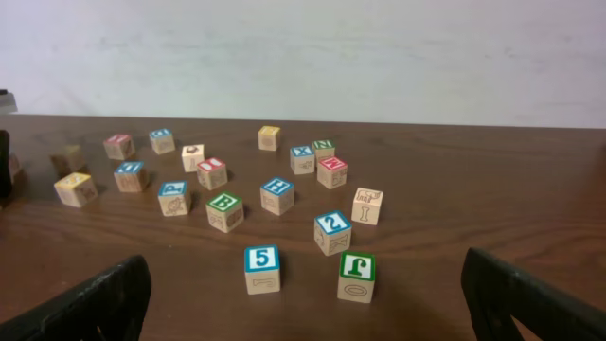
how far away is the block at (261, 257) from the camera in this shot Approx. 277 mm
What does the block at (261, 257) measure across? Approx. 29 mm
I need the width of the cube at (356, 269). Approx. 30 mm
